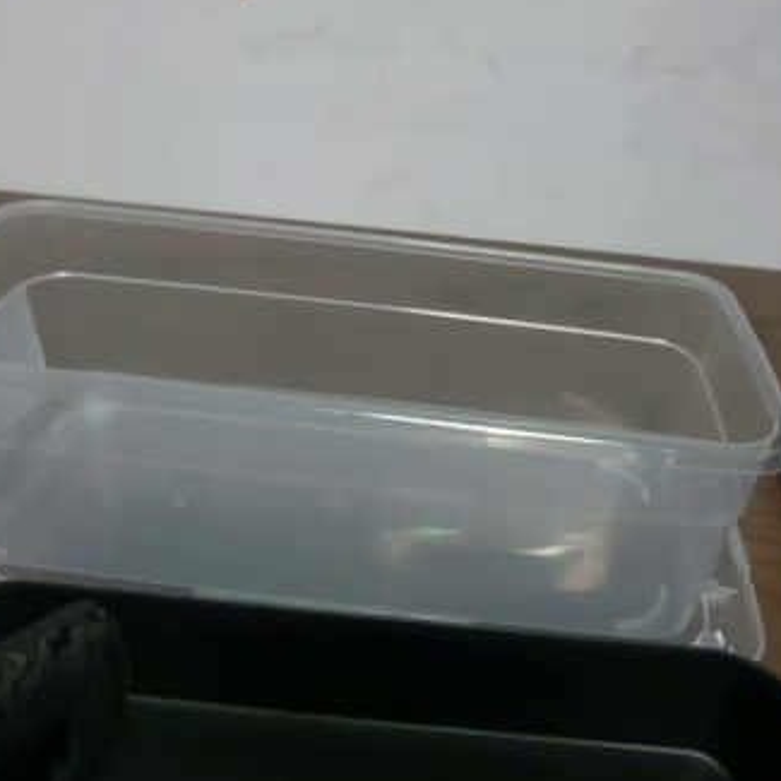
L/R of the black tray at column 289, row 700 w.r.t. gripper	left
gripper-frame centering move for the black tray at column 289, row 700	left: 0.060 meters, down: 0.139 meters
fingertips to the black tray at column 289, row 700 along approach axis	0.110 meters
